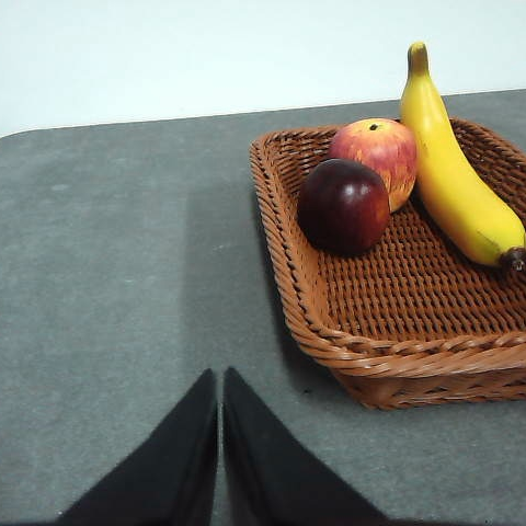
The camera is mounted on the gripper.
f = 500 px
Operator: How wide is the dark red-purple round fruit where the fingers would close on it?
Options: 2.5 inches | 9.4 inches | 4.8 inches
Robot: 2.5 inches
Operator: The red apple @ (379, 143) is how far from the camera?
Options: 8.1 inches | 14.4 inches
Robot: 14.4 inches
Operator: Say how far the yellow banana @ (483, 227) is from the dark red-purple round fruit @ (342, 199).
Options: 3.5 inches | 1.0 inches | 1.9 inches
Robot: 3.5 inches
